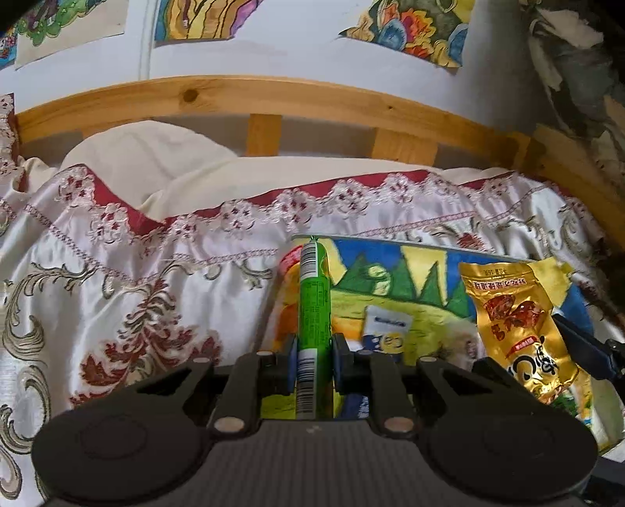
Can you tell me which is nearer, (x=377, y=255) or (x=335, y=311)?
(x=335, y=311)

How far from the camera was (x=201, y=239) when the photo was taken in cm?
31.0

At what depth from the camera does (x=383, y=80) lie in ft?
1.317

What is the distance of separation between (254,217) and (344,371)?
25.0 cm

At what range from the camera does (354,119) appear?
1.247 ft

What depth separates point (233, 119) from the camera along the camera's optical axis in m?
0.349

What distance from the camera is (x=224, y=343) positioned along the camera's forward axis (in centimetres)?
22.7

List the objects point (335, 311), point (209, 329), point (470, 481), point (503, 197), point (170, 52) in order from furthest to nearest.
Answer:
point (503, 197) > point (170, 52) > point (335, 311) > point (209, 329) > point (470, 481)

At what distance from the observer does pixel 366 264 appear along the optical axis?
0.309 meters

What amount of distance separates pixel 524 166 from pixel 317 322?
57.5 centimetres

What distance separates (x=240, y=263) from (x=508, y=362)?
10.41 inches

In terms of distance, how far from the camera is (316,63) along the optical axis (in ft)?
1.208

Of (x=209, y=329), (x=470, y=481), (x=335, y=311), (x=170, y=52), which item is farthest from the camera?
(x=170, y=52)

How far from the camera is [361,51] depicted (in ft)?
1.197

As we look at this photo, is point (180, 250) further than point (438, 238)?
No

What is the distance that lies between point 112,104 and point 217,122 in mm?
166

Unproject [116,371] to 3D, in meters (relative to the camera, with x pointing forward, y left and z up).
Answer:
(0.191, 0.169, -0.086)

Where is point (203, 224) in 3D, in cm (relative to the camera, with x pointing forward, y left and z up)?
(31.6, 13.0, 5.4)

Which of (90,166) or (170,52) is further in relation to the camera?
(170,52)

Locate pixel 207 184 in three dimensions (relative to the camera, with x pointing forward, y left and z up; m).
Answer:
(0.326, 0.131, 0.105)

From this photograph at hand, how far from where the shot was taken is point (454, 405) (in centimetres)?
6.2

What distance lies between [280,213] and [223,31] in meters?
0.309
